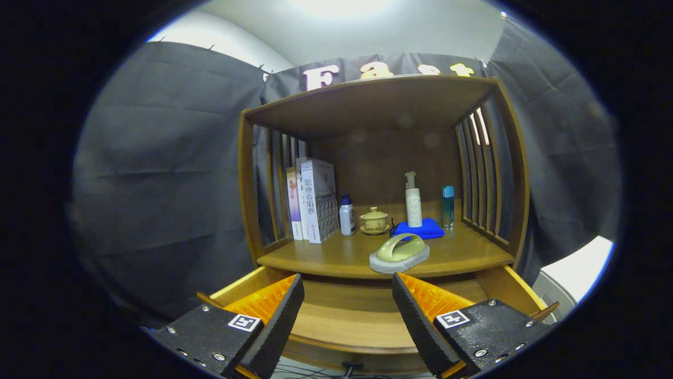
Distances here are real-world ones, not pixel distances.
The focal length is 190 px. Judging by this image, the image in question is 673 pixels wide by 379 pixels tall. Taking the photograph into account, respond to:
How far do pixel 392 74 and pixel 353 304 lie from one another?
5.280 feet

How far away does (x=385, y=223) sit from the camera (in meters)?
0.528

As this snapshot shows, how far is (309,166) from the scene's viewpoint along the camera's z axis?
19.11 inches

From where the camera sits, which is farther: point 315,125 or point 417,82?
point 315,125

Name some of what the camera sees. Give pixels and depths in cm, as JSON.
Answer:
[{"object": "lidded cup", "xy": [374, 219], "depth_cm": 51.3}, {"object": "blue cloth", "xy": [420, 229], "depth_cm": 46.9}]

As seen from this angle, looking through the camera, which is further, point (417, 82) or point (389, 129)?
point (389, 129)

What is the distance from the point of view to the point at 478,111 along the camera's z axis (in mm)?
336

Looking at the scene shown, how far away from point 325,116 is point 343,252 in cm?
38.8

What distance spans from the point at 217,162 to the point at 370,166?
787 millimetres

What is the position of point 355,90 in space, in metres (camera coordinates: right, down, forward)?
(0.035, -0.226, 0.324)

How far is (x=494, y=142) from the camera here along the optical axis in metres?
0.277

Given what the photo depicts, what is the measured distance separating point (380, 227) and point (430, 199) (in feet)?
0.737

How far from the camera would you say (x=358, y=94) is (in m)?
0.344

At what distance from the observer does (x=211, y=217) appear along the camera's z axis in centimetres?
78.2

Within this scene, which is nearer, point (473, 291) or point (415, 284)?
point (415, 284)

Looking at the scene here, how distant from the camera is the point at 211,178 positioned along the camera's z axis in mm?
818

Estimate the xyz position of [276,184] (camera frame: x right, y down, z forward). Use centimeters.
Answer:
(-16.7, -1.7, 50.5)

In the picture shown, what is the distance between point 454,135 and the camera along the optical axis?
537 millimetres
